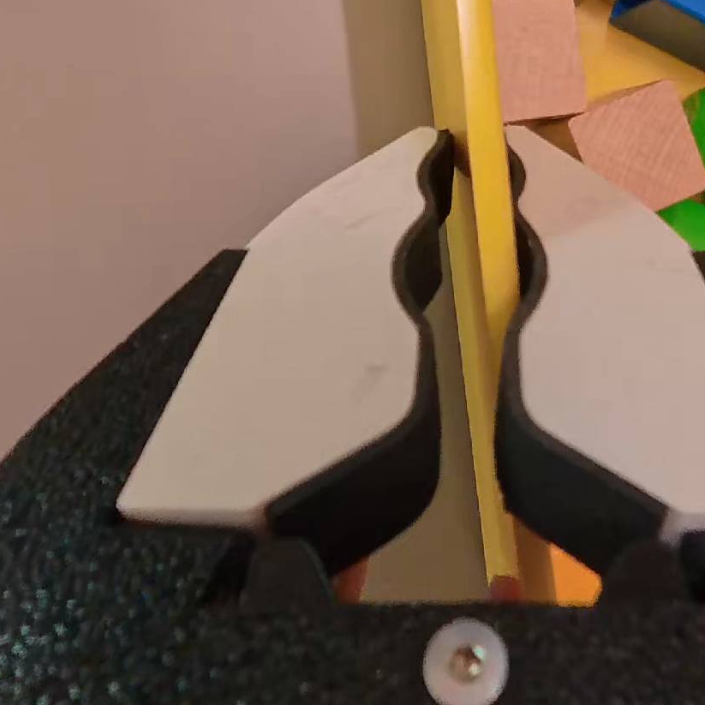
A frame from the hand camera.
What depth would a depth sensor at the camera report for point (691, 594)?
0.062 m.
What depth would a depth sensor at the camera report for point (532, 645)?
0.055 m.
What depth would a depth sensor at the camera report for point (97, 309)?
0.195 m.
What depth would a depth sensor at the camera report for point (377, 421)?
0.075 m.
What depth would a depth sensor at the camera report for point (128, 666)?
0.059 m.
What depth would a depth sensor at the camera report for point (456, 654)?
0.057 m.
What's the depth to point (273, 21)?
0.175 m.
